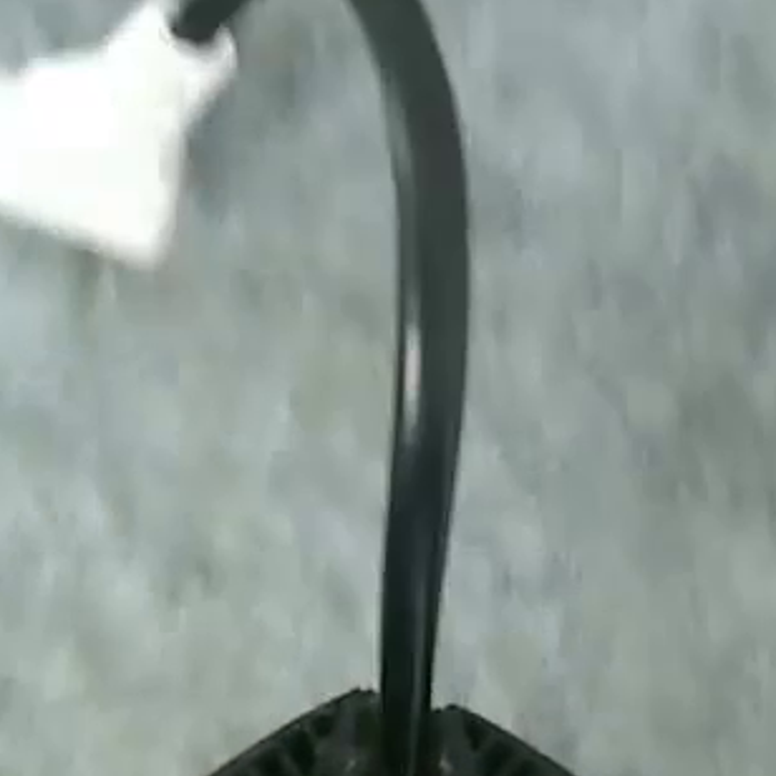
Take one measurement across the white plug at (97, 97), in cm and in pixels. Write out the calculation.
Real span ~ 3.1 cm
Opposite edges: (46, 232), (131, 10)
Span in the image = sqrt((131 - 46)**2 + (232 - 10)**2) = 238 px
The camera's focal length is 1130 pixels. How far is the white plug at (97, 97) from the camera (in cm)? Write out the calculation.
Distance from the camera = focal length * real span / span in the image = 1130 * 3.1 / 238 = 14.7 cm
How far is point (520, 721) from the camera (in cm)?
18.7
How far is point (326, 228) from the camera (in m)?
0.16
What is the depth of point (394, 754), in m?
0.12
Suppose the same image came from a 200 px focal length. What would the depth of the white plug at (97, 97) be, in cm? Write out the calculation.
Distance from the camera = focal length * real span / span in the image = 200 * 3.1 / 238 = 2.6 cm
